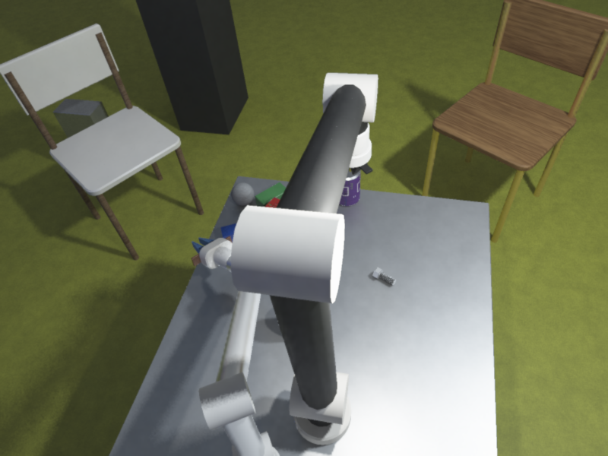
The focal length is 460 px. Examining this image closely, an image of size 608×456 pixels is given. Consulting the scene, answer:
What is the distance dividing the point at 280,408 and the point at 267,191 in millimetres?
613

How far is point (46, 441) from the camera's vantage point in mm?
1637

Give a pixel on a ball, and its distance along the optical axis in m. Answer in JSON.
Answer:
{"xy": [242, 194], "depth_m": 1.302}

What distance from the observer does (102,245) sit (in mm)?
2224

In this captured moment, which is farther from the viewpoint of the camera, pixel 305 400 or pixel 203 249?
pixel 203 249

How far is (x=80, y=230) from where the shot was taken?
90.44 inches

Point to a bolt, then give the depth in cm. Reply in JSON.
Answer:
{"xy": [383, 276], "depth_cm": 113.3}

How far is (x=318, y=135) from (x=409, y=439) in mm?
628

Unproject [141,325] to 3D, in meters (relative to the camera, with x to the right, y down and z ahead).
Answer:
(-0.678, 0.408, 1.917)

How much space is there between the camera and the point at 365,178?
93.86 inches

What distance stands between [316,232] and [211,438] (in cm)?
68.6

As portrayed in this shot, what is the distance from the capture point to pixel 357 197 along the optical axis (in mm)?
1303

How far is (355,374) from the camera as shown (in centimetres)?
99.5

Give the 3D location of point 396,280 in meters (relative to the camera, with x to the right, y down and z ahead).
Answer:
(0.230, 0.131, 1.142)

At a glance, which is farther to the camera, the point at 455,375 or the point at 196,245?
the point at 196,245

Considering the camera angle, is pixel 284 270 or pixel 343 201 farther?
pixel 343 201

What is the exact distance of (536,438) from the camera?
152.5cm

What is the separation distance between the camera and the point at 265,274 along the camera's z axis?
1.422 feet

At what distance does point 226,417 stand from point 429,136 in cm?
223.3
